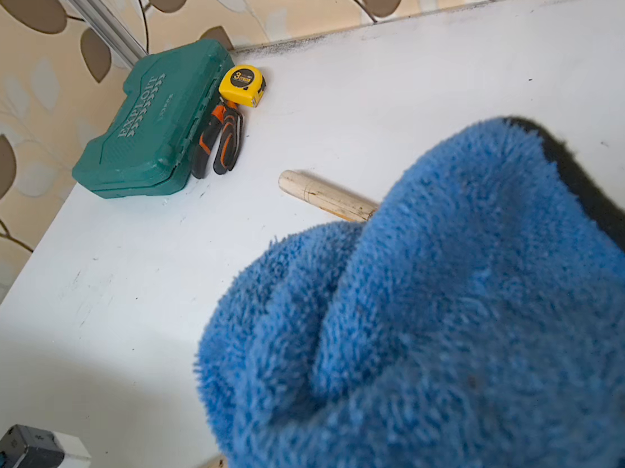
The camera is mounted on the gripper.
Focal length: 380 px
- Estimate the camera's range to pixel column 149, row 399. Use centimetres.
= 39.0
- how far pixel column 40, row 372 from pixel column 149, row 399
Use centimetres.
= 19.9
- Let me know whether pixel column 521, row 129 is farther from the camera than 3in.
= Yep.
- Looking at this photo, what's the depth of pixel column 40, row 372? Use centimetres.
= 48.5
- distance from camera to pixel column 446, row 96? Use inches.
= 16.8
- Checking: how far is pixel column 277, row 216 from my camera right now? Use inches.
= 17.4
